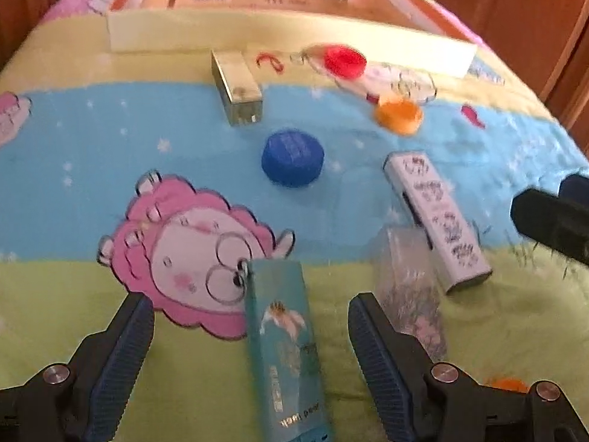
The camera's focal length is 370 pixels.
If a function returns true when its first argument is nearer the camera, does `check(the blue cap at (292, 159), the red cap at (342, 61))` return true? yes
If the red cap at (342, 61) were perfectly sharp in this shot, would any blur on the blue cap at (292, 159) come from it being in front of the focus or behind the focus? in front of the focus
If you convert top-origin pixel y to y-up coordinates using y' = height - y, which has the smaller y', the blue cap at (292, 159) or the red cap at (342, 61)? the blue cap
